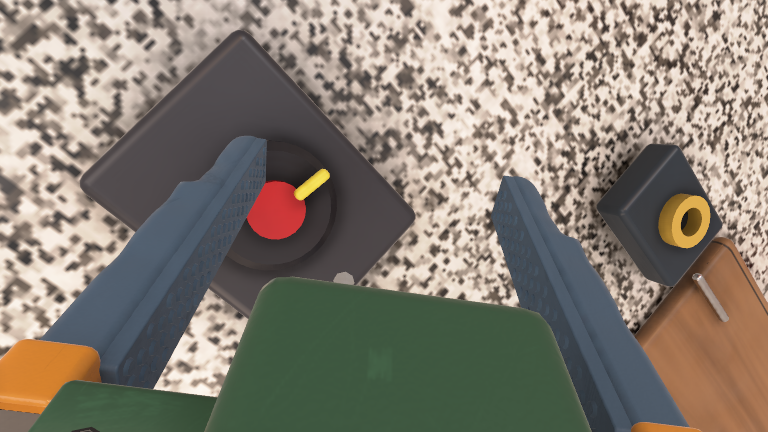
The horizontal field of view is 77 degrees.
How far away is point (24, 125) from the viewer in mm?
218

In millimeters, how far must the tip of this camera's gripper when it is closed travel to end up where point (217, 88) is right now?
95

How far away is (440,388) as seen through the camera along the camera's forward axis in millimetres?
40

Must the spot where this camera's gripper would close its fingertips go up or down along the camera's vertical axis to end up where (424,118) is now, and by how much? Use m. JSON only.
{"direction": "up", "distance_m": 0.045}

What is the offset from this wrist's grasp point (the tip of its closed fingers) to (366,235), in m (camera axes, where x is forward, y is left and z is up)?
(0.082, 0.009, -0.023)

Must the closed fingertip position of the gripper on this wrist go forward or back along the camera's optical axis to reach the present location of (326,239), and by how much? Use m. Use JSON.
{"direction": "forward", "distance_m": 0.074}

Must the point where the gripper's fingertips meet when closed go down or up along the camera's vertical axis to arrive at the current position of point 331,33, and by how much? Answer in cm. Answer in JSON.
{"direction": "up", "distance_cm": 8.6}

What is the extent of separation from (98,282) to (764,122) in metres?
0.491

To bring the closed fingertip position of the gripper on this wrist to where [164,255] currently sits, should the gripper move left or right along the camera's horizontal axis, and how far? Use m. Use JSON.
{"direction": "left", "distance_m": 0.045}

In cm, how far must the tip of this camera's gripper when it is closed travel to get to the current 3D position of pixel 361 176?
7.6

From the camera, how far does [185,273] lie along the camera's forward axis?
0.327ft

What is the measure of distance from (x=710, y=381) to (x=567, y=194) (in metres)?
0.226

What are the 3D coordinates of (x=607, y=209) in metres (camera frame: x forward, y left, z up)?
(0.324, -0.151, 0.004)

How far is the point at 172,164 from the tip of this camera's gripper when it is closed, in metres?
0.102

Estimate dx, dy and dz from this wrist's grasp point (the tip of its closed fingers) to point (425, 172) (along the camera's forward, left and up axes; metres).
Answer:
(0.127, -0.026, 0.014)

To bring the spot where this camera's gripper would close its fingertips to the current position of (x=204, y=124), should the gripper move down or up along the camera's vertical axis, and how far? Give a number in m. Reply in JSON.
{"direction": "up", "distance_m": 0.027}

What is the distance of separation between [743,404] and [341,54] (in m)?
0.464

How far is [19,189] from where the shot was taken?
0.729ft

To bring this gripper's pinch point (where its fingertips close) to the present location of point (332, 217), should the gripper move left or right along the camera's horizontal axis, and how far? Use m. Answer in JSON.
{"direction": "left", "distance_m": 0.024}

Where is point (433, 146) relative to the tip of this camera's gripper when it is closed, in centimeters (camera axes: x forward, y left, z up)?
(12.6, -3.1, 2.9)
